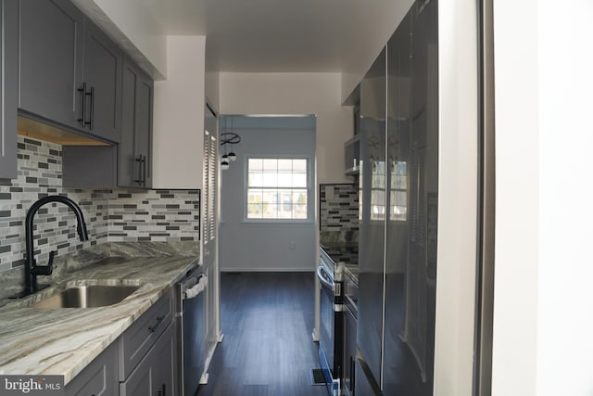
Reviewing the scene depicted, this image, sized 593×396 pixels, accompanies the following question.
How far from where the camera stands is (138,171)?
102 inches

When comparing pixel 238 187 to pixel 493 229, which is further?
pixel 238 187

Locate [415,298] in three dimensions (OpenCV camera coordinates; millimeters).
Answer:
(256, 215, 854)

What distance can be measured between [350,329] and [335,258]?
0.69m

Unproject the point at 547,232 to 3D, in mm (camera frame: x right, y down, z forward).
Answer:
(212, 29, 337)

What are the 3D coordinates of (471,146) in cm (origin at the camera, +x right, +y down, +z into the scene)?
(20, -6, 45)

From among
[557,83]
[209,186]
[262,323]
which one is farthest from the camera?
[262,323]

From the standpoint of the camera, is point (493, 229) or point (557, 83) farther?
point (493, 229)

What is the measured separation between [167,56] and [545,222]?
9.91 feet

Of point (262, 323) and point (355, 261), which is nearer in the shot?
point (355, 261)

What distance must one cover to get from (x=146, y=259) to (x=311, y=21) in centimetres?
198

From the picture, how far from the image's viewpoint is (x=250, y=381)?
2.96 meters

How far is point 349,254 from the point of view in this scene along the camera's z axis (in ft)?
9.75

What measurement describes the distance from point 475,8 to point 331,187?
3.33 m

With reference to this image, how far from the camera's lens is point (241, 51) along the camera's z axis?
3.19 m

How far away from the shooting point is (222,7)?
8.12 feet

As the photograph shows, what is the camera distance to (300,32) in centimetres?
284

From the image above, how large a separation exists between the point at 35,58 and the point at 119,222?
5.57ft

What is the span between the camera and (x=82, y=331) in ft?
4.13

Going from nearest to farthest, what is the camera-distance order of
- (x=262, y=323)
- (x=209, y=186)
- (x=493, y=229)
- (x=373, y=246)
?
(x=493, y=229)
(x=373, y=246)
(x=209, y=186)
(x=262, y=323)

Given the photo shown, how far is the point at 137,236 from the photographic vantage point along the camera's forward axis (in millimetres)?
2900

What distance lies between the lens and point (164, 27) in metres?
2.79

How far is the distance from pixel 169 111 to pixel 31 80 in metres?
1.56
